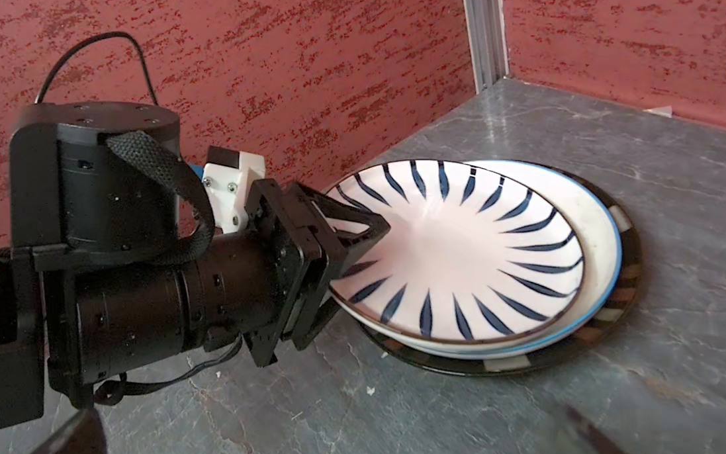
**Question:** quick check: the spot at <165, 308> or the spot at <596, 367> closer to cam?
**Answer:** spot at <165, 308>

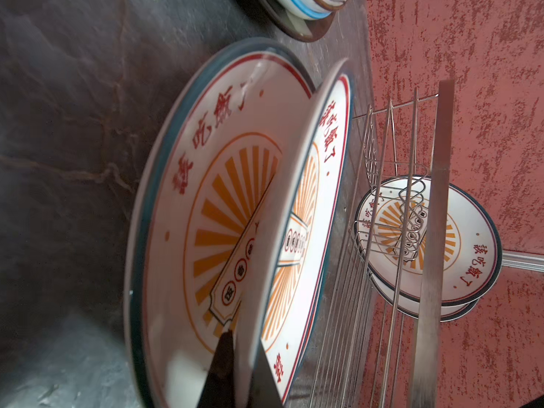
**Question:** quick check: the spot at <474, 34> or the spot at <174, 262> closer to cam?
**Answer:** spot at <174, 262>

